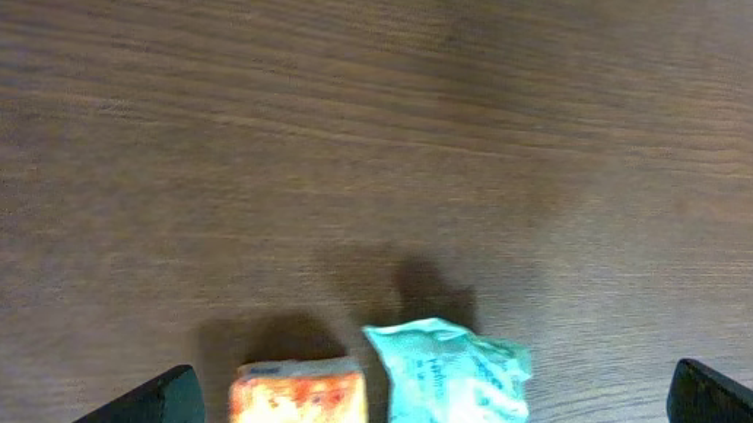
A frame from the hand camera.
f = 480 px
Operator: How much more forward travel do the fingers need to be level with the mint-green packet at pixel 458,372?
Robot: 3.0 in
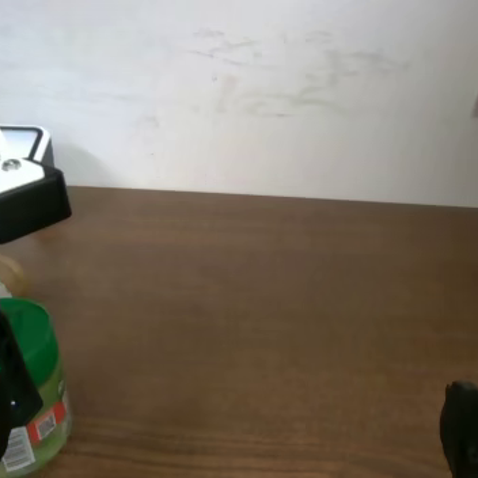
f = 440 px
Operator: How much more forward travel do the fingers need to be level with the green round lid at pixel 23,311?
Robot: 5.6 in
